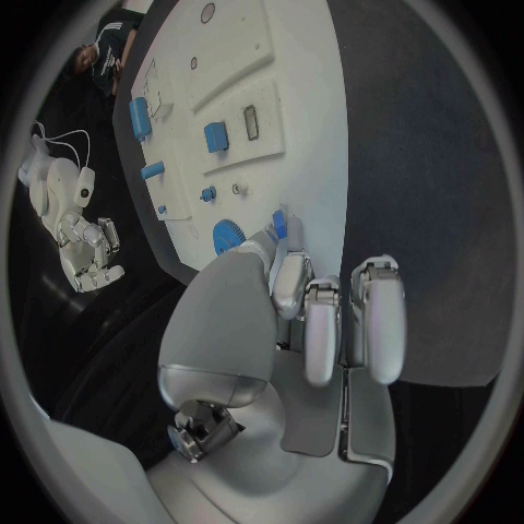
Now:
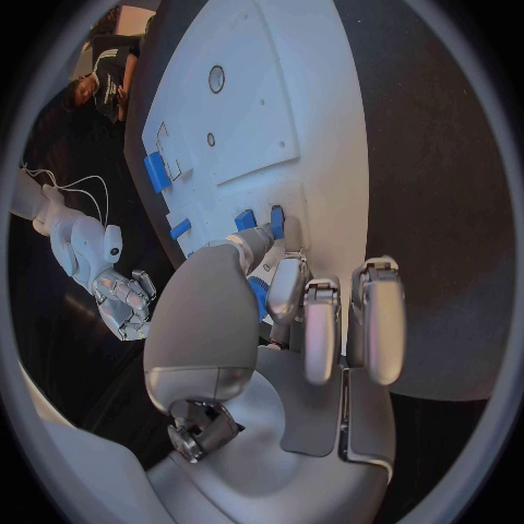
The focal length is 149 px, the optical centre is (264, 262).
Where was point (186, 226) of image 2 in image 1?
[158, 169]
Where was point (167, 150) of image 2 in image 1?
[152, 90]
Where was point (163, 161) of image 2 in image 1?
[146, 104]
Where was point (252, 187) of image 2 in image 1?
[227, 98]
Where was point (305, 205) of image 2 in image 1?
[280, 103]
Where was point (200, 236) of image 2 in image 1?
[171, 180]
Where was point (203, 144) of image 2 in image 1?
[186, 70]
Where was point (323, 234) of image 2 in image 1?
[301, 134]
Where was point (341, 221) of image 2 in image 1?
[320, 114]
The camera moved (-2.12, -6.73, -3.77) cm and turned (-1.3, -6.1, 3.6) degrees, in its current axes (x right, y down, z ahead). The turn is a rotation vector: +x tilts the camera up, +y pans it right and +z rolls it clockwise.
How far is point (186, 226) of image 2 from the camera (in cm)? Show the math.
In image 1: (158, 169)
Lens distortion: too large to triangulate
Estimated depth ≈ 24.5 cm
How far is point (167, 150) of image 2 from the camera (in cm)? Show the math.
In image 1: (152, 90)
Lens distortion: too large to triangulate
Estimated depth ≈ 17.2 cm
